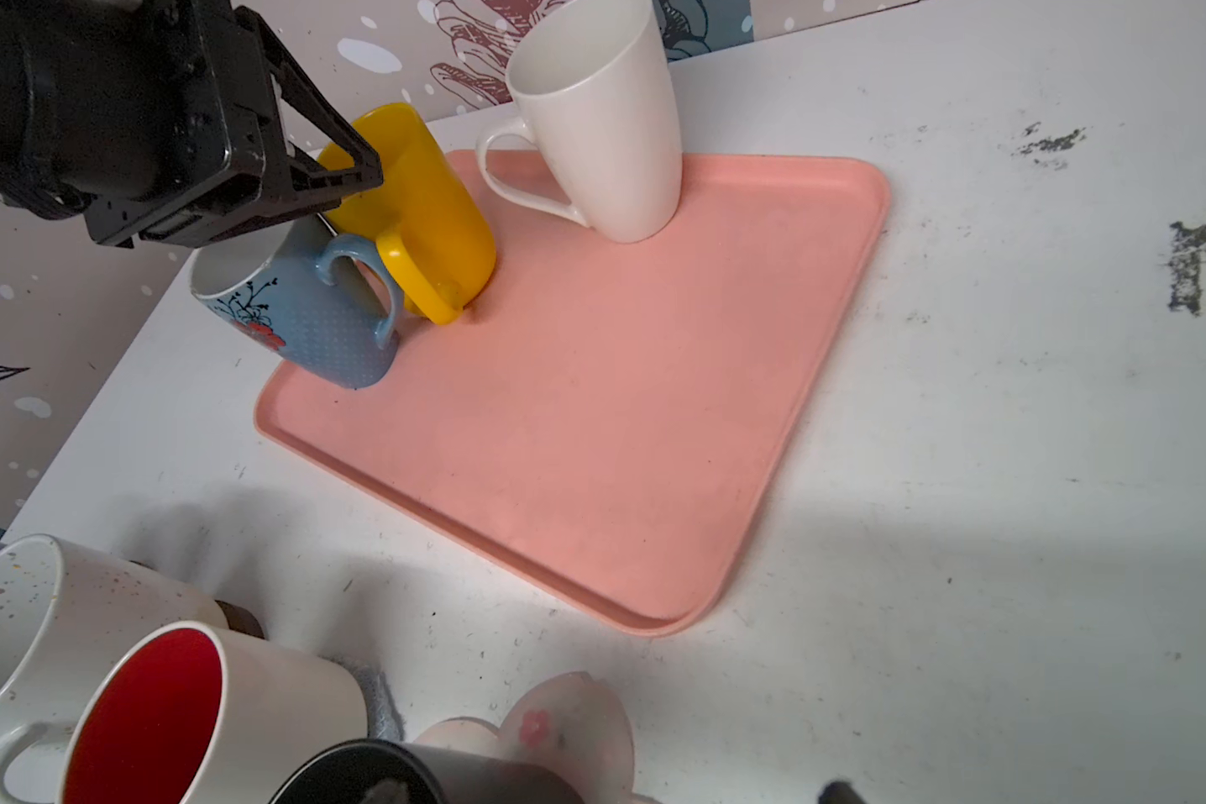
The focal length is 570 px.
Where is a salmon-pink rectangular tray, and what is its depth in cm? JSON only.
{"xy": [578, 426], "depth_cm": 31.5}
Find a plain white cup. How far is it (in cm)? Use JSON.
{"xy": [589, 80], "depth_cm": 26.8}
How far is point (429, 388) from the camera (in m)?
0.376
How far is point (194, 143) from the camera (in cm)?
19.9
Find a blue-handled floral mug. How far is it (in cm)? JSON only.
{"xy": [275, 279], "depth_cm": 31.3}
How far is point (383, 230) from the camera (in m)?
0.323
